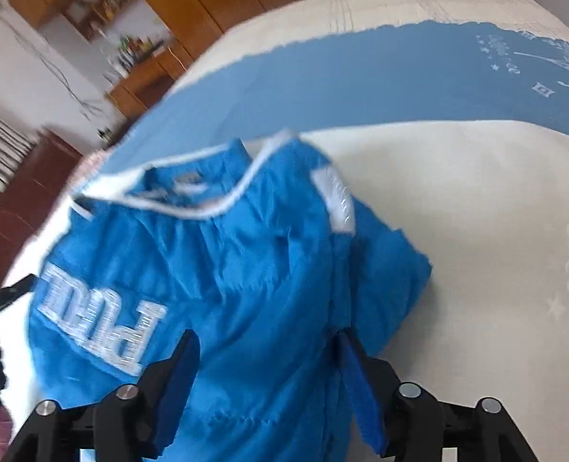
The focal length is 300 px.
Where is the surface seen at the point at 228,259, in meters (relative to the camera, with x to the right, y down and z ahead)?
(-0.036, 0.018, 0.183)

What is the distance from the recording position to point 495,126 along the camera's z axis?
0.656 feet

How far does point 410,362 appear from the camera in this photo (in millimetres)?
141

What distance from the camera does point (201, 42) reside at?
1.84 metres

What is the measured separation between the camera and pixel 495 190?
171mm

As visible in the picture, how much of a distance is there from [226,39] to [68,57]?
254.9cm

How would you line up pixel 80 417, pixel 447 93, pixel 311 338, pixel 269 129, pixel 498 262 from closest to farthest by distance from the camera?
pixel 80 417
pixel 311 338
pixel 498 262
pixel 447 93
pixel 269 129

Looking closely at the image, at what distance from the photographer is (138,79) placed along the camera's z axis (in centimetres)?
220.2

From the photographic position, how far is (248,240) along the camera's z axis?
176 millimetres

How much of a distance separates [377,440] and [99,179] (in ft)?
2.17

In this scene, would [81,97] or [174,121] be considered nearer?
[174,121]

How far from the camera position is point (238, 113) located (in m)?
0.40

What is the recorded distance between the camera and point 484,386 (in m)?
0.11

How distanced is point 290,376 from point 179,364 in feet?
0.16

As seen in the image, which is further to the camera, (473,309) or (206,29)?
(206,29)

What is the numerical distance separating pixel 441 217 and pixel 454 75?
206 millimetres

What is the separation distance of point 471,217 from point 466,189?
0.03 m

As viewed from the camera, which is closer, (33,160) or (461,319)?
(461,319)

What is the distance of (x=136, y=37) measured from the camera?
7.625ft

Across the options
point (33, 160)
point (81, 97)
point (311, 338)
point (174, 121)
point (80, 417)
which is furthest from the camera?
point (81, 97)

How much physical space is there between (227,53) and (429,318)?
76.8cm

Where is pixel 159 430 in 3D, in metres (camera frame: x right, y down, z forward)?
(-0.033, 0.053, 0.059)

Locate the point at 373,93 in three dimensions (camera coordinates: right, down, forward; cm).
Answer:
(10.1, -15.6, 29.2)
